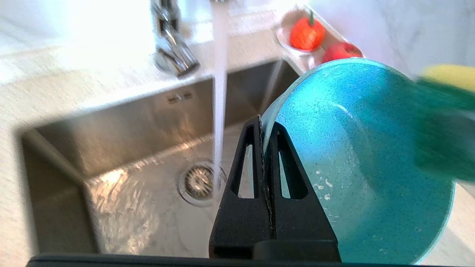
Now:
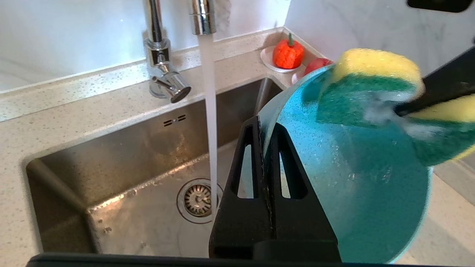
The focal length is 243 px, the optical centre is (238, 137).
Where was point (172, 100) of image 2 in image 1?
[179, 76]
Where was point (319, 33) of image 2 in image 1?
[344, 14]
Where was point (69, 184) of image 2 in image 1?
[67, 156]
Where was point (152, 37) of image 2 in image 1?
[160, 2]
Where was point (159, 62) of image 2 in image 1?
[167, 33]
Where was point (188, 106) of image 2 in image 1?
[195, 84]
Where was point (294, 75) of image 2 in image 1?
[312, 58]
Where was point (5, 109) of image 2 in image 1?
[0, 72]
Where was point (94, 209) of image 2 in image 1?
[92, 182]
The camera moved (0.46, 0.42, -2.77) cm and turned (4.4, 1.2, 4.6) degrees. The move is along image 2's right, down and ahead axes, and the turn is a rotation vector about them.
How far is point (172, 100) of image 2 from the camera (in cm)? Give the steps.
Same point in image 1: (179, 76)
Lens distortion: small
Without the rotation = (179, 76) rotated by (-4.4, -1.2, -4.6) degrees = (171, 100)
Disparity in x = 171 - 172 = -1 px, too small to triangulate
Depth by eye ~ 40.9 cm
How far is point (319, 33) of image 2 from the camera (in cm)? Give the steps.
Same point in image 1: (344, 14)
Lens distortion: small
Without the rotation = (344, 14) rotated by (-4.4, -1.2, -4.6) degrees = (325, 30)
Disparity in x = 325 - 319 = 6 px, too small to triangulate
Depth by eye ~ 54.2 cm
